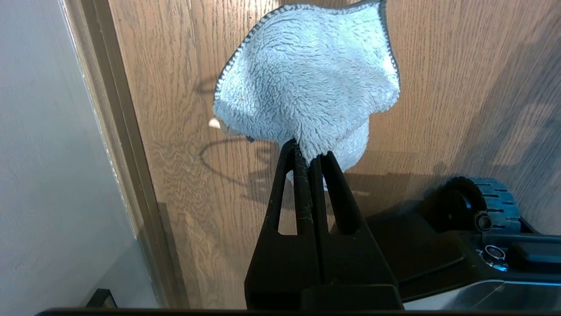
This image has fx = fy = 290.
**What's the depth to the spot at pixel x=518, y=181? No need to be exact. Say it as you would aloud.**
Fifty-four centimetres.

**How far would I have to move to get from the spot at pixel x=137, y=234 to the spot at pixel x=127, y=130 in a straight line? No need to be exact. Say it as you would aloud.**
Twenty-one centimetres.

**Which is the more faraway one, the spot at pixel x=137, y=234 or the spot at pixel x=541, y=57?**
The spot at pixel x=137, y=234.

